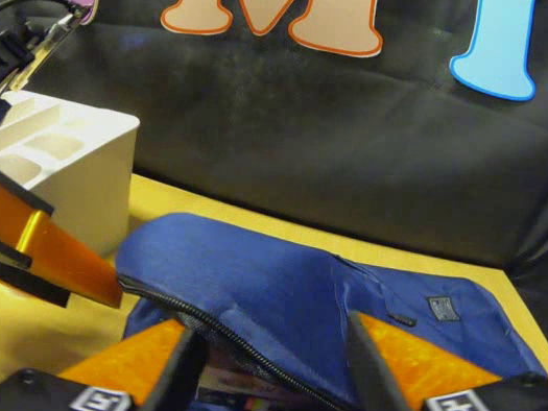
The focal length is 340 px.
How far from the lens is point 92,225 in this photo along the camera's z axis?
1.158 ft

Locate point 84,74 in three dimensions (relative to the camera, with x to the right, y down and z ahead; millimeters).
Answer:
(-393, -291, 551)

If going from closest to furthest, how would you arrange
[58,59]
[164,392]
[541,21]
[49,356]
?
1. [164,392]
2. [49,356]
3. [541,21]
4. [58,59]

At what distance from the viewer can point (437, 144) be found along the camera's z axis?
1.622 ft

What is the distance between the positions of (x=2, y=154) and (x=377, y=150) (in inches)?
20.67

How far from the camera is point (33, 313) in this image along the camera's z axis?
277 mm

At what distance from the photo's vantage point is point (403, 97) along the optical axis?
47.1 centimetres

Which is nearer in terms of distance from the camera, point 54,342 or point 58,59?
point 54,342

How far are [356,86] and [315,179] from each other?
19.5 centimetres

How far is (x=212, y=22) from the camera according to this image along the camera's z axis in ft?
1.507

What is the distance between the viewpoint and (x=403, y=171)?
0.529 m

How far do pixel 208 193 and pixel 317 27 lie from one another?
39.6 centimetres

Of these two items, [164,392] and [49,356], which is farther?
[49,356]

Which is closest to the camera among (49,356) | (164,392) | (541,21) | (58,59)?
(164,392)

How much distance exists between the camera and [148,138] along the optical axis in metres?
0.613

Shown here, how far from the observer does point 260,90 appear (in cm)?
51.7

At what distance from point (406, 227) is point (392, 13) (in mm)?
422

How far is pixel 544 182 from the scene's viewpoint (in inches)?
18.52

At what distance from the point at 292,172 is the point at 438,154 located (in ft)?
0.838

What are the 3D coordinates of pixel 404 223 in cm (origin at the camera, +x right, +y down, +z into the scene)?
(23.7, 4.1, 57.5)

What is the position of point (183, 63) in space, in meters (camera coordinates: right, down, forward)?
(-0.161, -0.277, 0.516)

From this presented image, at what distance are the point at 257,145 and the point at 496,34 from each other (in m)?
0.471
